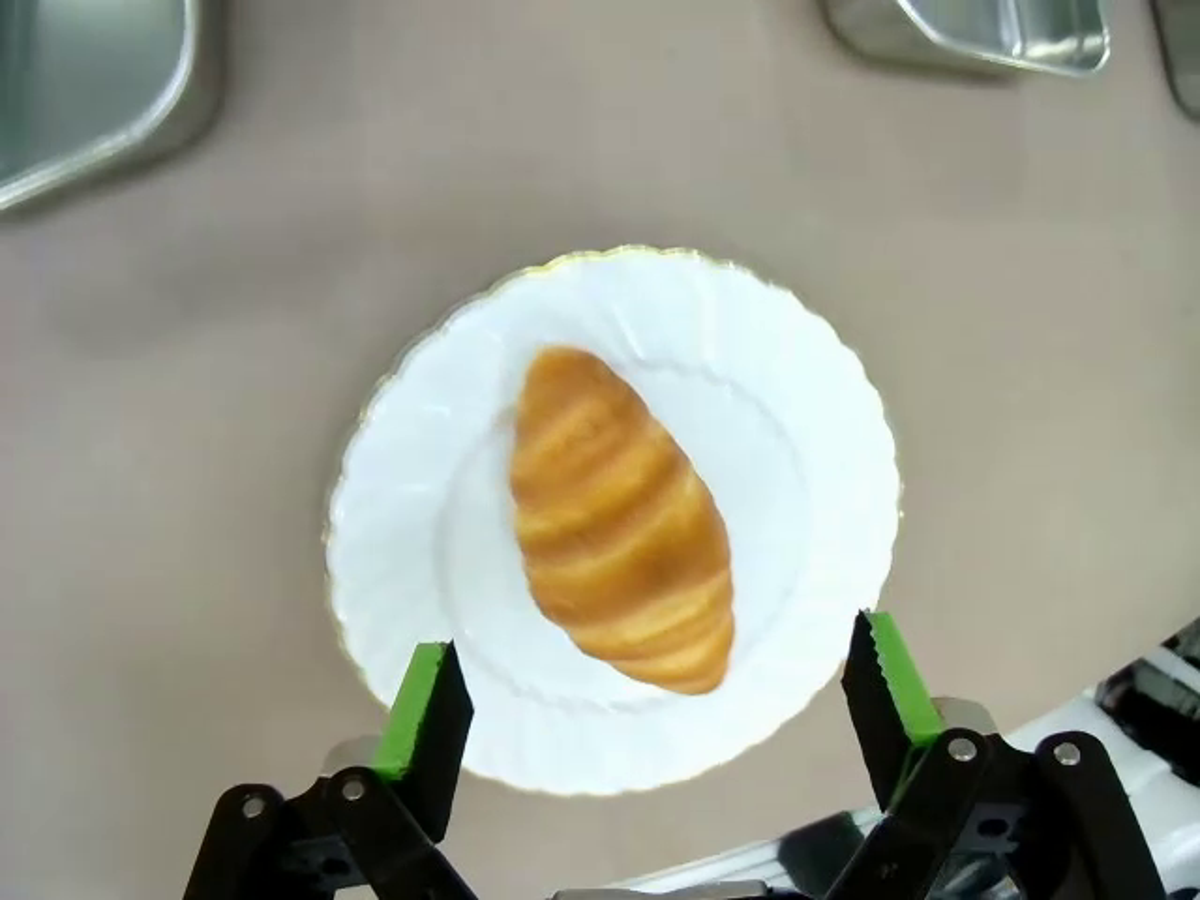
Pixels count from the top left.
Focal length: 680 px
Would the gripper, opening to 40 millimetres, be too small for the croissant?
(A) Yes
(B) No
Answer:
A
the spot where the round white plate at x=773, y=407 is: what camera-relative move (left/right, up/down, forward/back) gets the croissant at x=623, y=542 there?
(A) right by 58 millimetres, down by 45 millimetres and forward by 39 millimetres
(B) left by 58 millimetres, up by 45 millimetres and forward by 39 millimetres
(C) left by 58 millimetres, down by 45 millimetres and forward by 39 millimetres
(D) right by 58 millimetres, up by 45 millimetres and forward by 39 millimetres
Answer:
D
